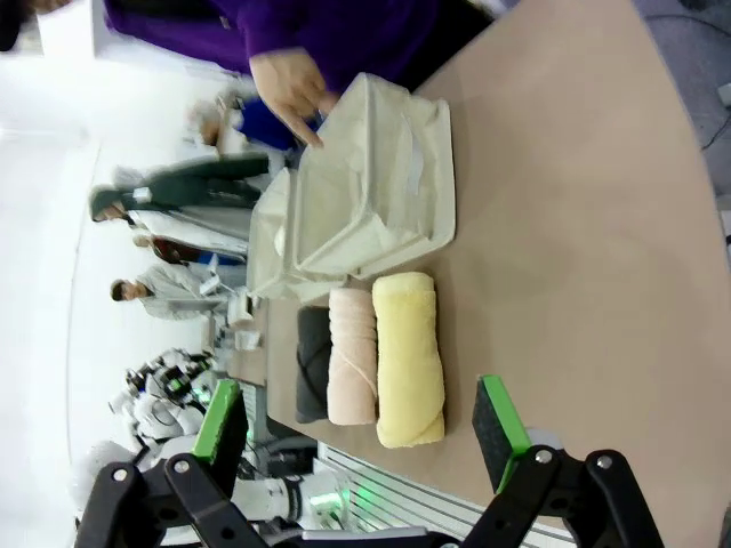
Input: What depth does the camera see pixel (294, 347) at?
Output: Depth: 101.6 centimeters.
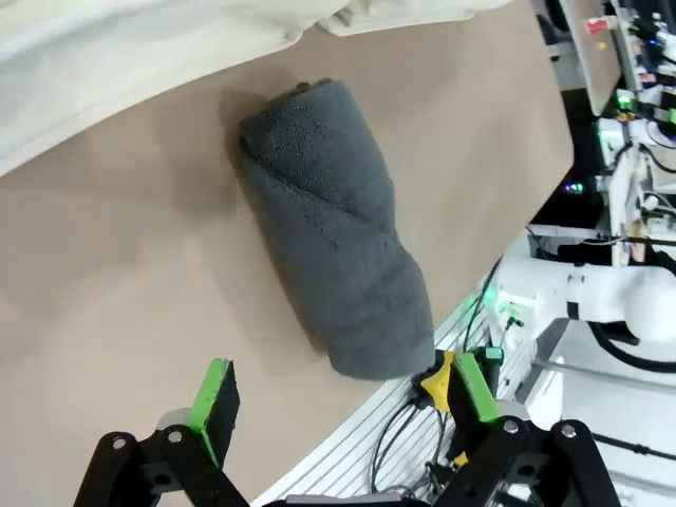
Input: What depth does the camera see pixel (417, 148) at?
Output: Depth: 37.2 centimeters.
